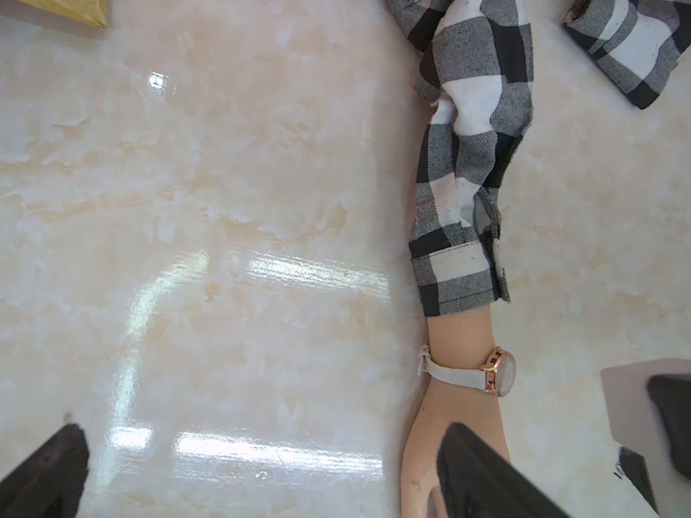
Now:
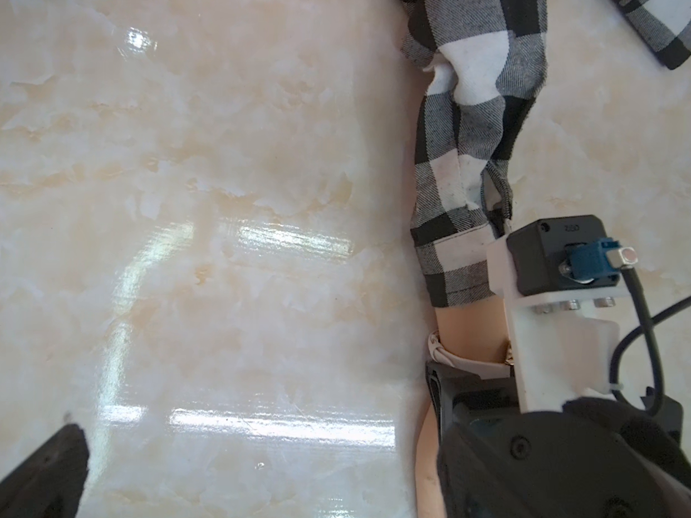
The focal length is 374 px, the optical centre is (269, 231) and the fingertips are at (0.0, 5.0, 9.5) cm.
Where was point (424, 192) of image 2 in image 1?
[423, 207]
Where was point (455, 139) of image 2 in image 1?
[453, 164]
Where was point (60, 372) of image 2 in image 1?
[81, 380]
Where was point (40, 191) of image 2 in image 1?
[71, 217]
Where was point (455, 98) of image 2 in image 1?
[454, 129]
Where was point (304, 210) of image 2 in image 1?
[303, 235]
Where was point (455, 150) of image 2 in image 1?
[453, 173]
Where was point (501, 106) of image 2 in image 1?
[494, 138]
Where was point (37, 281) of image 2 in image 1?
[65, 296]
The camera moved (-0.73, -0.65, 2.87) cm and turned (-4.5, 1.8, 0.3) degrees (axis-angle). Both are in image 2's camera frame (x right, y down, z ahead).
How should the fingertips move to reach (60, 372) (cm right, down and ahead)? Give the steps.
In image 1: (81, 380)
Lens distortion: small, but non-square pixels can throw off triangulation
Depth ≈ 24.2 cm
Right of the camera ≈ -13.5 cm
Down from the camera ≈ 8.6 cm
From the fingertips = (right, down, depth) − fingertips = (-13.5, 8.6, 24.2) − (0.0, 5.0, 9.5) = (-13.5, 3.6, 14.7) cm
Between the fingers? no
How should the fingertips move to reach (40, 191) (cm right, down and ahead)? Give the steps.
In image 1: (71, 217)
Lens distortion: small
Without the rotation = (71, 217) rotated by (4.5, -1.8, -0.3) degrees = (54, 188)
Parallax in x = 54 − 40 = 14 px
Pixels from centre = 54 − 269 = -215 px
Depth = (focal length × move right − pixels from centre × move ahead) / parallax = (374 × (-0.73) − (-215) × 2.87) / 14 = (-273.02 − (-617.05)) / 14 = 344.03 / 14 = 24.6 cm
Right of the camera ≈ -15.0 cm
Down from the camera ≈ -2.4 cm
From the fingertips = (right, down, depth) − fingertips = (-15.0, -2.4, 24.6) − (0.0, 5.0, 9.5) = (-15.0, -7.4, 15.1) cm
Between the fingers? no
